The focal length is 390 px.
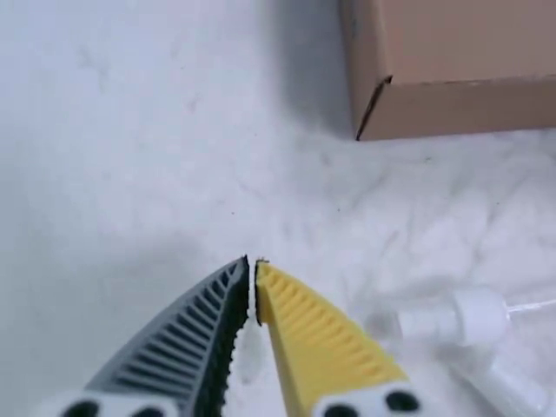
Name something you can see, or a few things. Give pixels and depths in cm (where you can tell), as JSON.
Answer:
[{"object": "cardboard box", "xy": [452, 78]}, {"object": "worktop", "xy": [131, 130], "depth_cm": 18.7}]

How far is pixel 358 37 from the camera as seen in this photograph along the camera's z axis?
0.517 ft

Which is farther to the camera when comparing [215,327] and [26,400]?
[26,400]

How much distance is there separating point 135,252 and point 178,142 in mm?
54

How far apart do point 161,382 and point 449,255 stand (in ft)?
0.428

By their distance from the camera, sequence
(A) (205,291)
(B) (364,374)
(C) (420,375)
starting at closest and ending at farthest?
1. (B) (364,374)
2. (A) (205,291)
3. (C) (420,375)

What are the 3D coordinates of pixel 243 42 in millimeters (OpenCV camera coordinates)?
(-18, -84, 196)

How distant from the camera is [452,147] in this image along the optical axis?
180 millimetres

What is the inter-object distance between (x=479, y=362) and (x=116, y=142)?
7.26 inches

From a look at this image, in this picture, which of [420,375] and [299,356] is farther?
[420,375]

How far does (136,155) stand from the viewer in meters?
0.184

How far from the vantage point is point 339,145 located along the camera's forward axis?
182 millimetres

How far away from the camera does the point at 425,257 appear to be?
168mm

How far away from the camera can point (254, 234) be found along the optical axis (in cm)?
17.3

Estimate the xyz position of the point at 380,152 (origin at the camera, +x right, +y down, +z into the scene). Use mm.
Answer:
(47, -26, 180)

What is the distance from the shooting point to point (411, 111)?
15.4 cm

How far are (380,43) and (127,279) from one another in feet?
0.450

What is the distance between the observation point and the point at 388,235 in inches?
6.73
